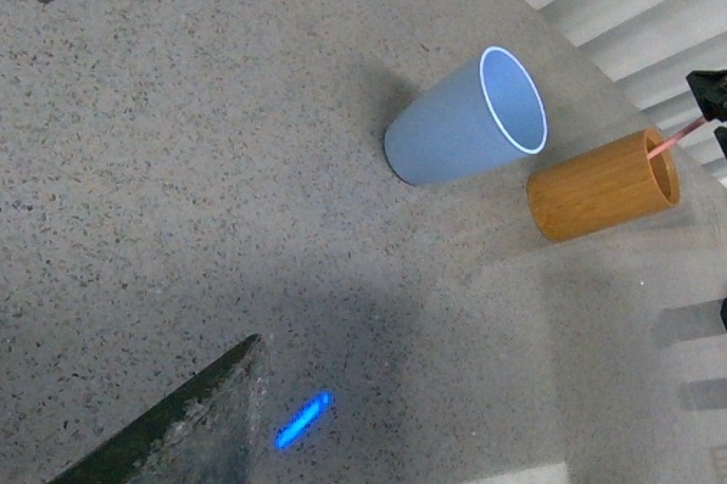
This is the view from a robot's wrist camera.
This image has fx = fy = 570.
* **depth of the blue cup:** 36.1 centimetres
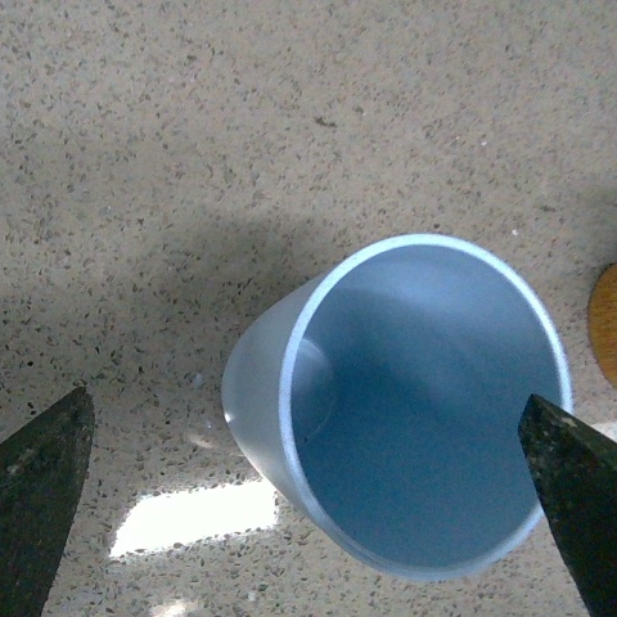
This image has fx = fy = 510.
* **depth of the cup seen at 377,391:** 18.9 centimetres
